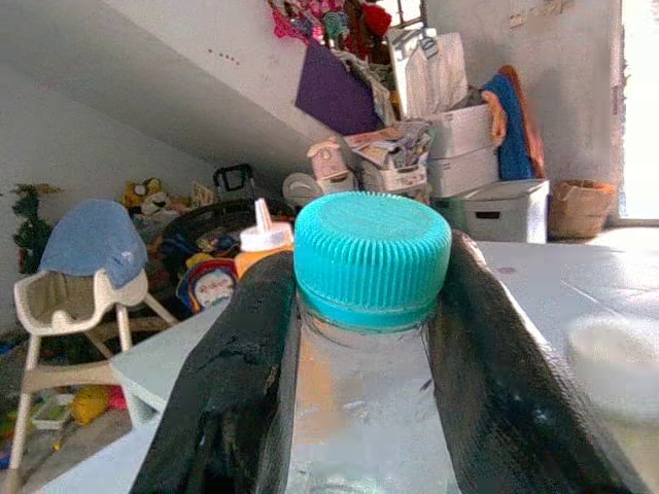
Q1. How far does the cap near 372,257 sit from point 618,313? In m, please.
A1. ~0.478 m

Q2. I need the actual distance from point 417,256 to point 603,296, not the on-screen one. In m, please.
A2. ~0.516 m

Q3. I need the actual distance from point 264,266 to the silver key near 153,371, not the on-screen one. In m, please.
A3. I can't spot any silver key.

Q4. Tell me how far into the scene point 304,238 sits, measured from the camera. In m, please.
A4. ~0.075 m

